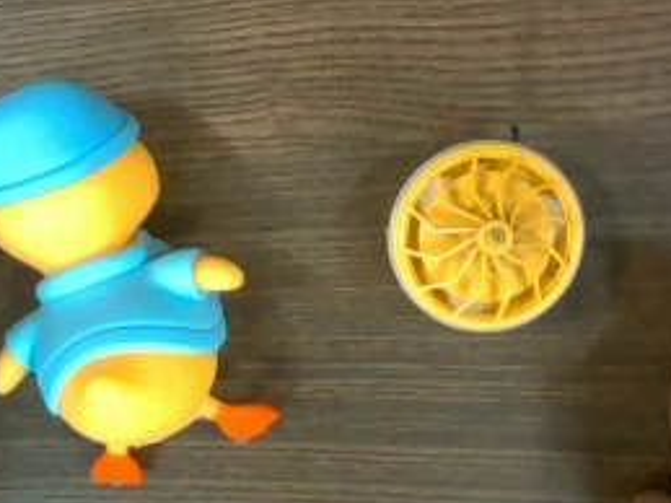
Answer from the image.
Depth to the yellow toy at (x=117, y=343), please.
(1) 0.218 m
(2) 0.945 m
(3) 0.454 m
(1)

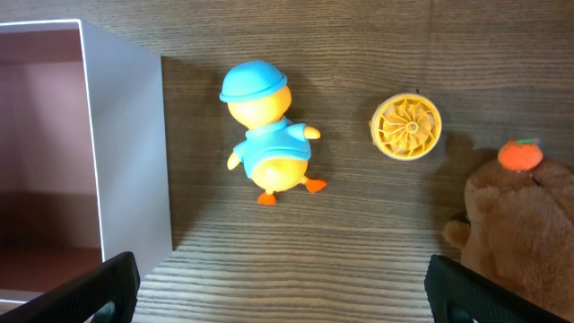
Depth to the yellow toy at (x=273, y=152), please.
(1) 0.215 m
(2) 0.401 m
(1)

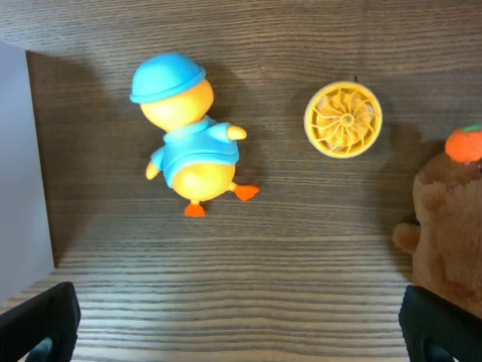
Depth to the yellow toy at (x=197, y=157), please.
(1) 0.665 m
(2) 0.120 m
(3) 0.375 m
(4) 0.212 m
(4)

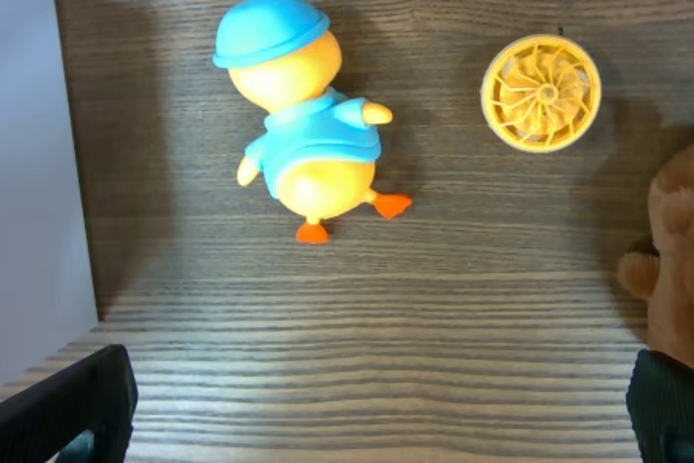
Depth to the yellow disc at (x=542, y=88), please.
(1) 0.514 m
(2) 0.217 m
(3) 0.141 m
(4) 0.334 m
(2)

